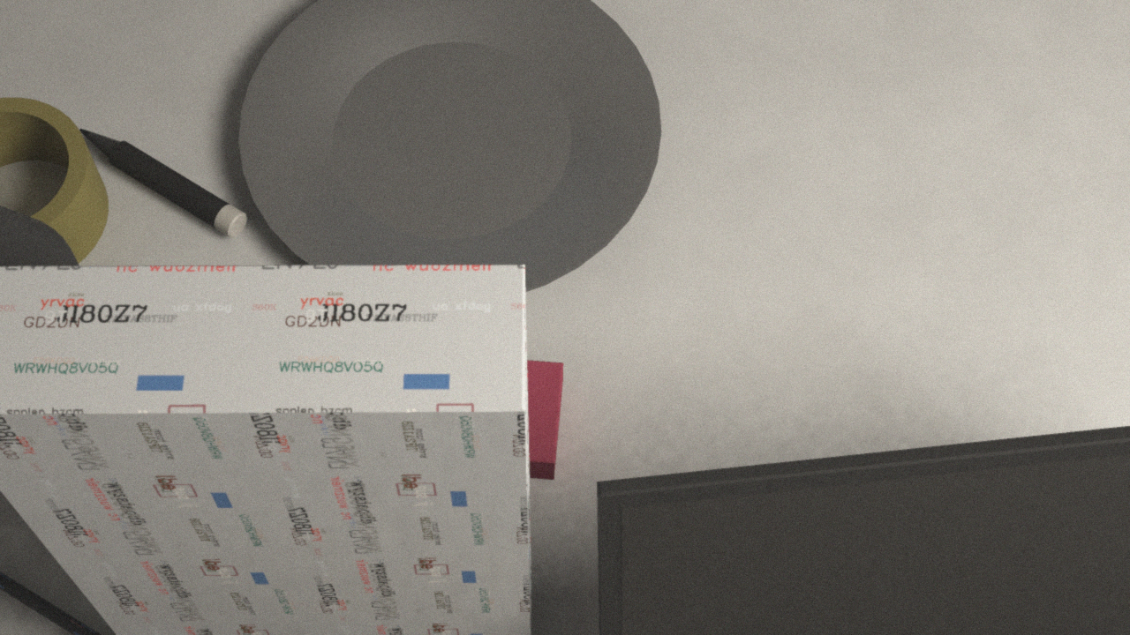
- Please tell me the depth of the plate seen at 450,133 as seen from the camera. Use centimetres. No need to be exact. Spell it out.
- Ninety-two centimetres.
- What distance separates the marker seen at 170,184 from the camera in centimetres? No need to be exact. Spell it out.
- Eighty-nine centimetres.
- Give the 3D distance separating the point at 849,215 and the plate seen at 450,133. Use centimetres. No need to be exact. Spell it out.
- Twenty-four centimetres.
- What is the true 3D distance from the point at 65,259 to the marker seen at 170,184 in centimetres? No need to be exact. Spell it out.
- Twenty-three centimetres.
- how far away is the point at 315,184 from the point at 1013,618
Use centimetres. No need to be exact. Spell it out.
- Forty-five centimetres.
